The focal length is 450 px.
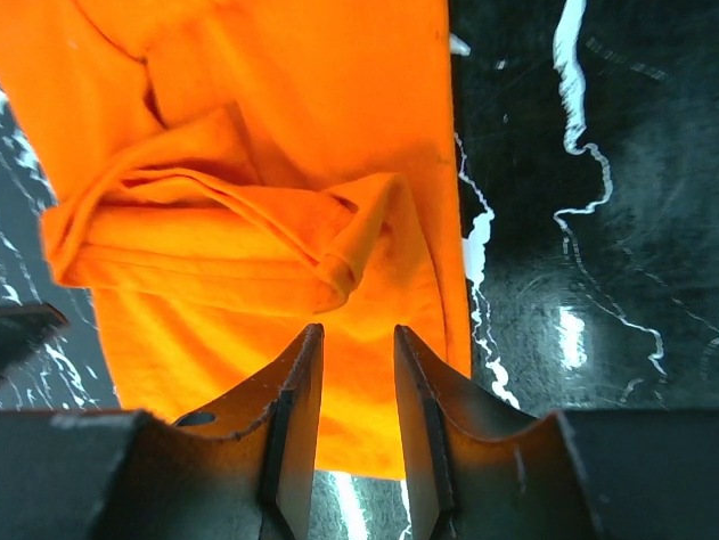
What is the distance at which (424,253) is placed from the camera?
0.540ft

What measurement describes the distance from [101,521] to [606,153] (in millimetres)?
152

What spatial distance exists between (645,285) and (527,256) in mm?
39

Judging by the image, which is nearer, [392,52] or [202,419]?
[202,419]

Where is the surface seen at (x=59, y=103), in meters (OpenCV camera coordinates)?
(-0.130, -0.073, 0.194)

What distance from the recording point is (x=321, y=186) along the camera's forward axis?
0.166m

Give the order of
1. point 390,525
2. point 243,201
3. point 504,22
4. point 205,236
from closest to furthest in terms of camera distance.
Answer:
1. point 504,22
2. point 243,201
3. point 205,236
4. point 390,525

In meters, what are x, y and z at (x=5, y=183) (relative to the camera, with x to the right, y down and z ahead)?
(-0.201, -0.049, 0.252)

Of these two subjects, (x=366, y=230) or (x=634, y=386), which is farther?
(x=634, y=386)

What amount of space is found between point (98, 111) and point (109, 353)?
12.5cm

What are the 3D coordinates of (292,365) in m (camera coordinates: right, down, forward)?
(-0.016, 0.022, 0.105)

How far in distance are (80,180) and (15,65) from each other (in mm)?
54

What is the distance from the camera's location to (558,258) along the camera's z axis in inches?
6.06

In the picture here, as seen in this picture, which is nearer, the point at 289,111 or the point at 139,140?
the point at 289,111

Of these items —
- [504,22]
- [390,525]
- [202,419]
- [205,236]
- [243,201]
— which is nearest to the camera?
[202,419]

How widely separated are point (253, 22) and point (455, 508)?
157 mm

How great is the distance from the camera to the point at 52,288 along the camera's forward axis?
274 mm

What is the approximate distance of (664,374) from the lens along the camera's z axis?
0.155 meters

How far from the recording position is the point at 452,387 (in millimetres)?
90

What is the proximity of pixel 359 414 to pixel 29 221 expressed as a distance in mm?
222

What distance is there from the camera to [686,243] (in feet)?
0.452

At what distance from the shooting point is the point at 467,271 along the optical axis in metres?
0.169

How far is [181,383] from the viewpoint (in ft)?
0.740
